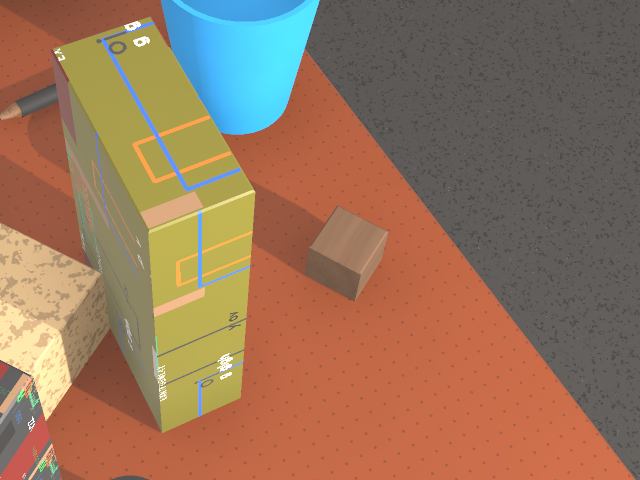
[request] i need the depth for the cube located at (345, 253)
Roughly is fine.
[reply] 0.60 m
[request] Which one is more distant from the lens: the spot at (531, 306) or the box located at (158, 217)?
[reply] the spot at (531, 306)
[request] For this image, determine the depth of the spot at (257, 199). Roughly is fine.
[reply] 0.65 m
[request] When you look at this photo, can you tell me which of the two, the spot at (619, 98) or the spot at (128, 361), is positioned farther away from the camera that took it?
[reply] the spot at (619, 98)
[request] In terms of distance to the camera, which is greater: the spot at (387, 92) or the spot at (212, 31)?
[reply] the spot at (387, 92)
